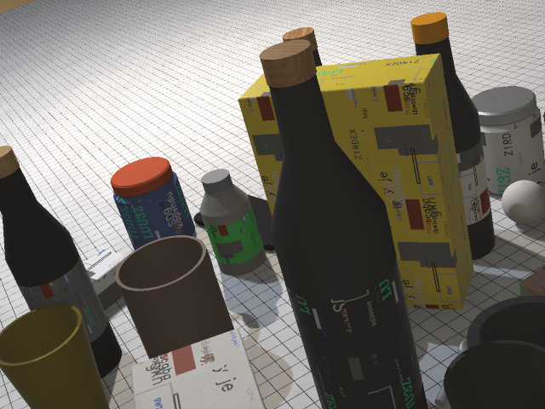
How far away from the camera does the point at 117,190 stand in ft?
2.771

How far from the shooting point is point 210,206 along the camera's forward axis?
77.1cm

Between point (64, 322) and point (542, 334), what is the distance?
15.53 inches

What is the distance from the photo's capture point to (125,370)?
2.325 feet

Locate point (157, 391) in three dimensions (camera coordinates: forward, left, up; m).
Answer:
(0.526, 0.080, -0.131)

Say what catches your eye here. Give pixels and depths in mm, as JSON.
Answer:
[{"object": "mug", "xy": [175, 302], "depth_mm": 620}, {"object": "bottle", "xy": [231, 225], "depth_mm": 772}]

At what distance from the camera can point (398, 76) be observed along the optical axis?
1.923 feet

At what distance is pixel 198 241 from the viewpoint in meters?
0.661

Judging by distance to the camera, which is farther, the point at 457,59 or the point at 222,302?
the point at 457,59

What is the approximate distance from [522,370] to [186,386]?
22.5 centimetres

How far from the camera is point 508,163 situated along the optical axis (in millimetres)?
780

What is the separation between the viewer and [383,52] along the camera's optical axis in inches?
50.86

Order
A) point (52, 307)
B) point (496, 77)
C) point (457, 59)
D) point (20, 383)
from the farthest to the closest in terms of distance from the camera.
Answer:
point (457, 59) > point (496, 77) > point (52, 307) > point (20, 383)

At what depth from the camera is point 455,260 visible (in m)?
0.642

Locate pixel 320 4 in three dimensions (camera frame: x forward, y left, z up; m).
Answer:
(1.664, -0.106, 0.439)

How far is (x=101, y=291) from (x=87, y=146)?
51.8 centimetres

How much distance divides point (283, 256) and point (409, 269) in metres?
0.220

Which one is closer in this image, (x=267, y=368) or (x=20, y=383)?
(x=20, y=383)
